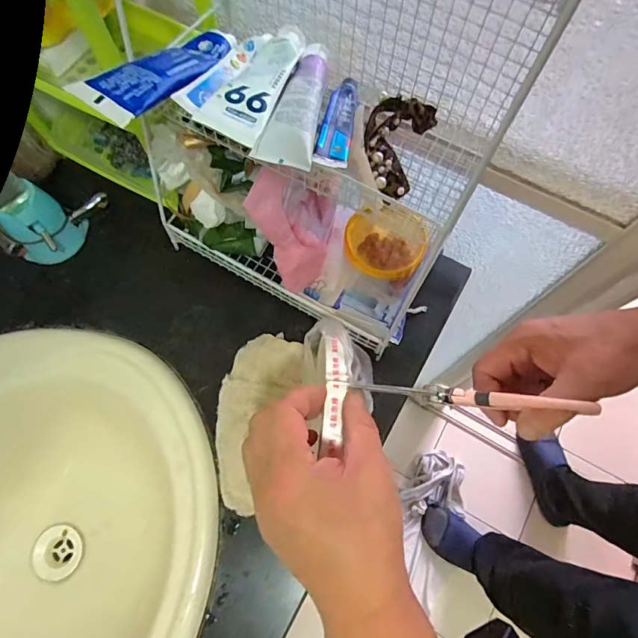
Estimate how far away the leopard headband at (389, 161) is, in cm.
37.9
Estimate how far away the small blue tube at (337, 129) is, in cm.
36.6
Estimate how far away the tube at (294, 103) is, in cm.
35.7
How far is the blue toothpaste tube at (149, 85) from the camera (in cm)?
35.3
